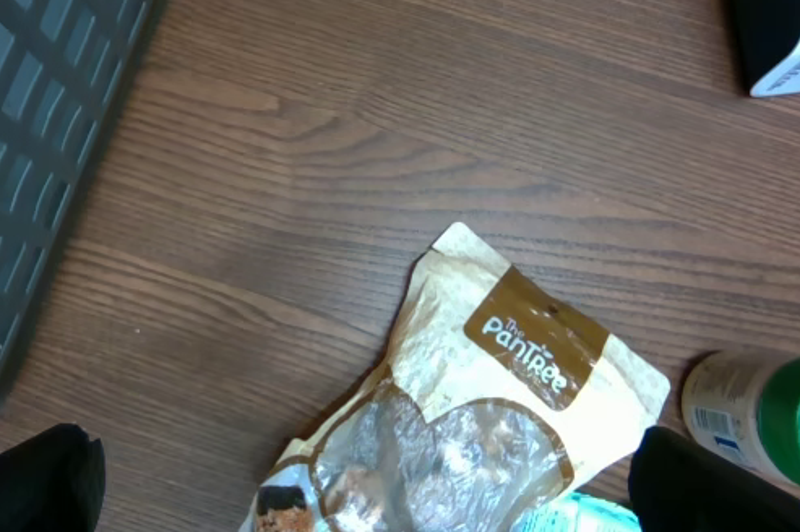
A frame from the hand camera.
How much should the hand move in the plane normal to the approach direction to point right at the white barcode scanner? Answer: right: 25.5 cm, then up: 7.2 cm
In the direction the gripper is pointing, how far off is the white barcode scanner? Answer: 25.9 cm
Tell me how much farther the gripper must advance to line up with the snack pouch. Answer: 15.3 cm
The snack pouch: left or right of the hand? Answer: right
